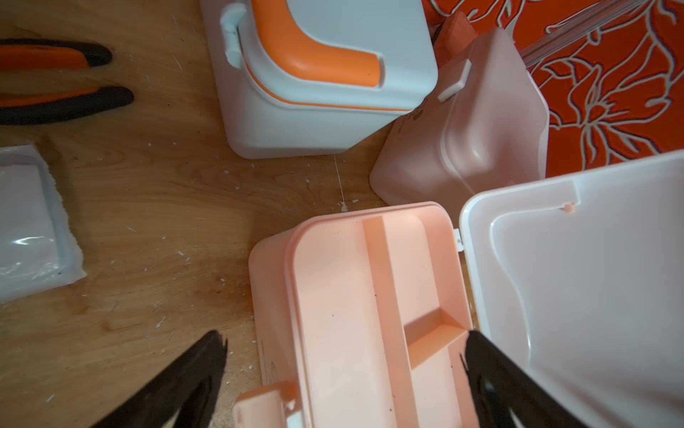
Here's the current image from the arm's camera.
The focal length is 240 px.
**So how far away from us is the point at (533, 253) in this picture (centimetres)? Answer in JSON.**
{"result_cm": 21.7}

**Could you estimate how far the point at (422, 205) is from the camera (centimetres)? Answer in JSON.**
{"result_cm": 20.3}

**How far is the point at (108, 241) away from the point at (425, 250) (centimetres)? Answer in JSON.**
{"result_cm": 26.3}

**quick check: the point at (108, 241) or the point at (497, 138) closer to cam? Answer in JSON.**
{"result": "point at (108, 241)"}

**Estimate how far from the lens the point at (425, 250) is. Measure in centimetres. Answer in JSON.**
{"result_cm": 22.3}

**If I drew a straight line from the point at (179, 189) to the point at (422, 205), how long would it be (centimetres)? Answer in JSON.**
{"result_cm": 21.8}

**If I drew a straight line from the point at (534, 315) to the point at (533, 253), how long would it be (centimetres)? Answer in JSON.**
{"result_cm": 5.7}

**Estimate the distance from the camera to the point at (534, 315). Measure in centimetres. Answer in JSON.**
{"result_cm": 22.4}

